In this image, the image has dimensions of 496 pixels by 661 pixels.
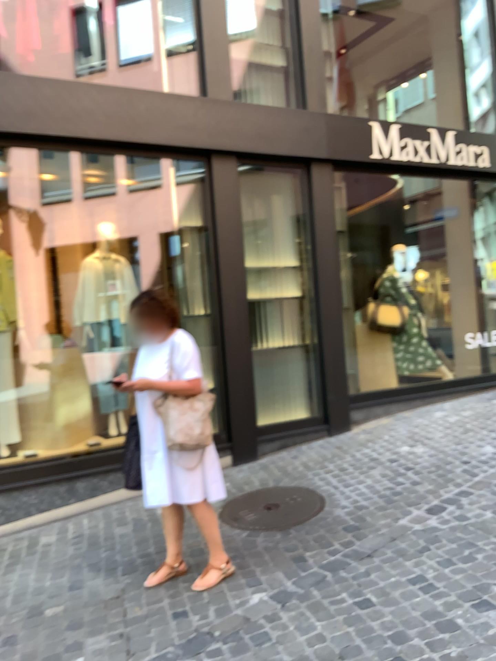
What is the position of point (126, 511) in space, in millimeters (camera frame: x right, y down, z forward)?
(-901, 1345, 4117)

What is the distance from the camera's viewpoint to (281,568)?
9.93ft

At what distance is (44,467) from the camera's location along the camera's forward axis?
13.9 ft

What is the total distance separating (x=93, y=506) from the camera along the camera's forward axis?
14.1 feet

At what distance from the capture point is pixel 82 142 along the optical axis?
4430 mm

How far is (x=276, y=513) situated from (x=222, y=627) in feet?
4.04

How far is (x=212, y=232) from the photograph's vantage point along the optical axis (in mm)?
4992

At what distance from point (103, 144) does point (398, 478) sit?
3.47 metres

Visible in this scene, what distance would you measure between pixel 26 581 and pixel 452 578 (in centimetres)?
239

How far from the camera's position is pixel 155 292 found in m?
3.12

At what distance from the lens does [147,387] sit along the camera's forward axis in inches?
115

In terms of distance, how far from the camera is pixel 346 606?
2561 mm

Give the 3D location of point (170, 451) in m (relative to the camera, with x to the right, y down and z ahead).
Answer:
(-0.41, 0.64, 2.90)

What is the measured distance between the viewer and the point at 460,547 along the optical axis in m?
2.91

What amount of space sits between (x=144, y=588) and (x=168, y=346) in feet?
4.28

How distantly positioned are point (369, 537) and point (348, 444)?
1784mm

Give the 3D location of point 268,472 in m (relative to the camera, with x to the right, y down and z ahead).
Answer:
(0.16, 1.18, 4.60)
